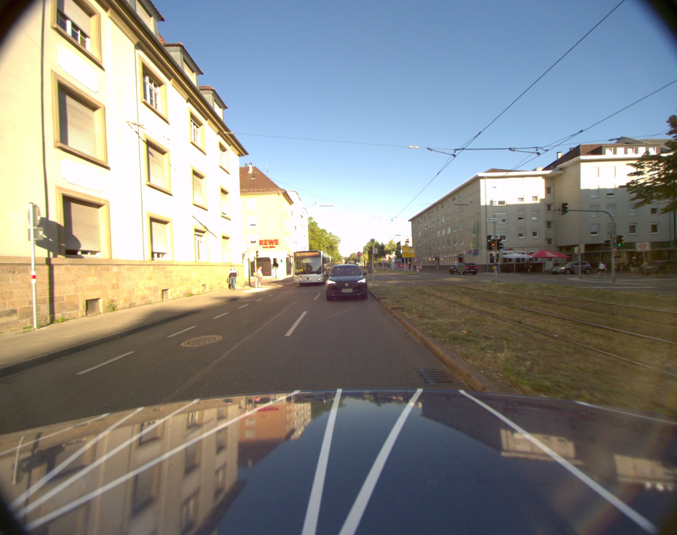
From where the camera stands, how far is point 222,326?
7.09m

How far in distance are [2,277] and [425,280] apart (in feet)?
67.3

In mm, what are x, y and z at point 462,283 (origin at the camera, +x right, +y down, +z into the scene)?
(7877, 875, 15315)

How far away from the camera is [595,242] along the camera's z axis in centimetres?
3427

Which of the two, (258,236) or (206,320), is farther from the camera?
(258,236)

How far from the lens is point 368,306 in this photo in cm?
924

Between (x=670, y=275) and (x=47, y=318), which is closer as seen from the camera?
(x=47, y=318)

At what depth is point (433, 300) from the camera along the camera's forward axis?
382 inches

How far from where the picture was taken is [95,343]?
5.54 metres

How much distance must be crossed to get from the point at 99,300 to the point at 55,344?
10.3 feet

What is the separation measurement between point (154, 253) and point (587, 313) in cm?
1599

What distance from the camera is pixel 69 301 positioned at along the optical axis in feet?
23.5

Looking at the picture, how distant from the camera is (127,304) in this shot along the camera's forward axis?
911cm

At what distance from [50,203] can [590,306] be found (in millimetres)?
16637

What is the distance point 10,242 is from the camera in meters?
5.95

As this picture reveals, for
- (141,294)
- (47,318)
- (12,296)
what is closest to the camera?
(12,296)

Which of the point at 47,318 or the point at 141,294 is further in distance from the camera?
the point at 141,294

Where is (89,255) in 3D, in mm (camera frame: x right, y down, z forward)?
(-8554, -498, 8142)

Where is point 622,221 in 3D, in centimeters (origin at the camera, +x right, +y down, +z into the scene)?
(3951, -673, 3328)

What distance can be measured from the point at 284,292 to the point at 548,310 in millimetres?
13587

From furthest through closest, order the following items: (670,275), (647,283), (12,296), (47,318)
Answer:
(670,275)
(647,283)
(47,318)
(12,296)

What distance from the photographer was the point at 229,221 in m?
18.1

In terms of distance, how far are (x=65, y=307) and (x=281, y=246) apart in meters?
30.0
